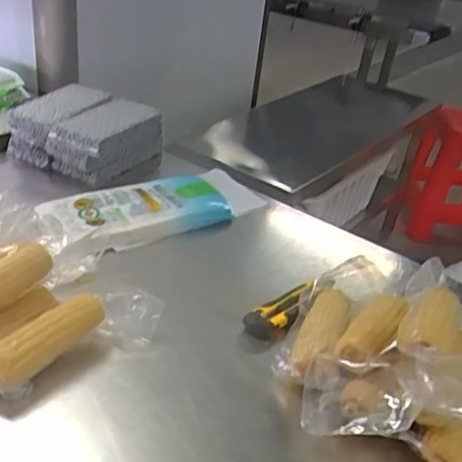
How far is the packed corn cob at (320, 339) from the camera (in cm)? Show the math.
Endpoints: (343, 293), (295, 376)
Real span ≈ 11.1 cm
Span in pixels = √((343 − 295)² + (376 − 293)²) = 96 px
Focal length ≈ 570 px
Distance from the camera = focal length × real span / span in pixels = 570 × 11.1 / 96 = 65.9 cm
